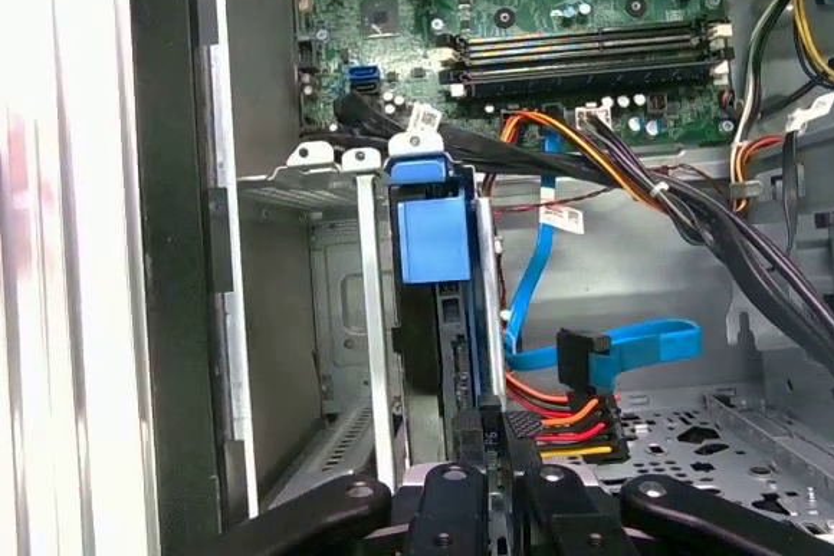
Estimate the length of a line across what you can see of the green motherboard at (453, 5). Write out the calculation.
Actual size ≈ 24.4 cm
Edge pixels: (296, 5), (723, 5)
Size in pixels = 723 - 296 = 427 px
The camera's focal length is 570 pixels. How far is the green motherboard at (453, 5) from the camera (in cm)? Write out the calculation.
Distance = focal length × actual size / size in pixels = 570 × 24.4 / 427 = 32.6 cm
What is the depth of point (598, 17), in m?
0.325
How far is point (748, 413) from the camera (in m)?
0.309
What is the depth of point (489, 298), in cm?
19.1
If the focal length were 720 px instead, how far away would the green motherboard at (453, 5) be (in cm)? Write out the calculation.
Distance = focal length × actual size / size in pixels = 720 × 24.4 / 427 = 41.1 cm
